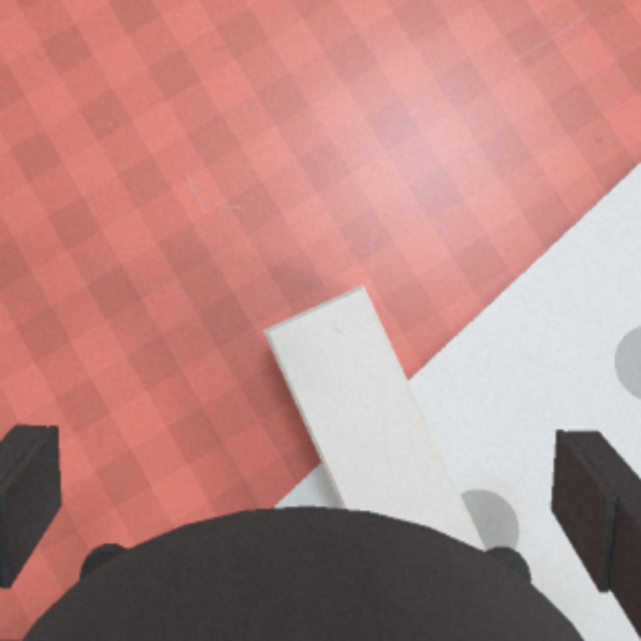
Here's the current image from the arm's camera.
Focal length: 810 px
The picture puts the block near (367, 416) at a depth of 18 cm.
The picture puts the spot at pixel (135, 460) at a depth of 21 cm.
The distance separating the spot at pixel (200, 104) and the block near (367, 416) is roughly 9 cm.
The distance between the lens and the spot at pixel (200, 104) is 21 cm.
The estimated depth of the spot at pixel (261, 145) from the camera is 21 cm.
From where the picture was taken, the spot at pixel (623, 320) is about 20 cm away.
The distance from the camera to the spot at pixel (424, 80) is 21 cm.
